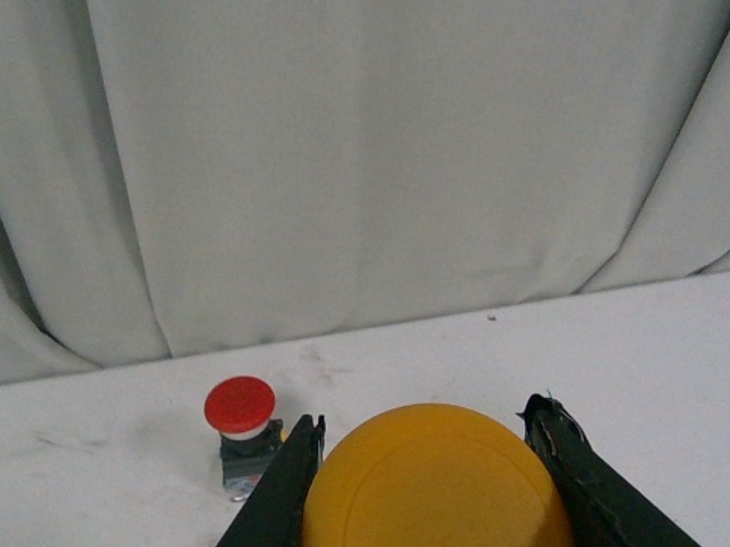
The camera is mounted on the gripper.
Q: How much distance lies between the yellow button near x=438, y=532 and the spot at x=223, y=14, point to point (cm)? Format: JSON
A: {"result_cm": 26.2}
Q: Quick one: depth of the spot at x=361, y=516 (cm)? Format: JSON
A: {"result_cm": 7.4}
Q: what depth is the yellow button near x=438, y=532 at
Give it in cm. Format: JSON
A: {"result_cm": 7.3}
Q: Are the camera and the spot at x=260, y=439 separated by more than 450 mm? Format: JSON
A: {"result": false}
